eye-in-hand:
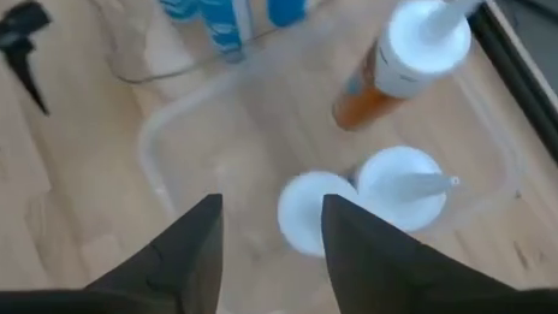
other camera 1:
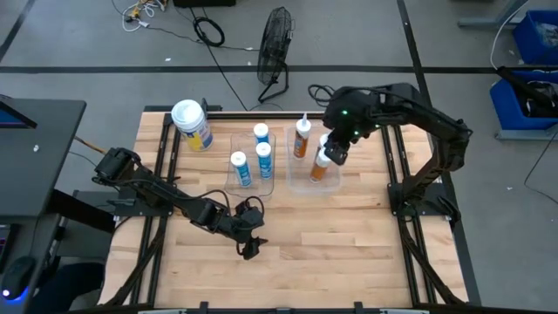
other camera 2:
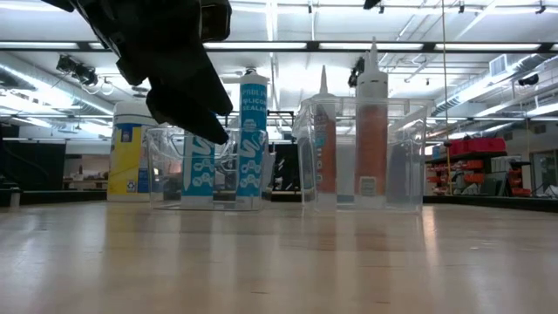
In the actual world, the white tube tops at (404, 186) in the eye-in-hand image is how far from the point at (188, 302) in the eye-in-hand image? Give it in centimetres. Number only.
17.7
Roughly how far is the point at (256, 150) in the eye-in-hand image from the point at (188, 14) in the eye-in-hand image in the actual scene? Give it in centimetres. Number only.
17.7
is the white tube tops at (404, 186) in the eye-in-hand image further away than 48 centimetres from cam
no
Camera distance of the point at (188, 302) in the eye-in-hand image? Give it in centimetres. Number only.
6.0
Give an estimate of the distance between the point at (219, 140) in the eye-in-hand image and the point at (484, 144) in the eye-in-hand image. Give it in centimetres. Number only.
29.5
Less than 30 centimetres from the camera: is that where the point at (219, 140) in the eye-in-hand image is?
no
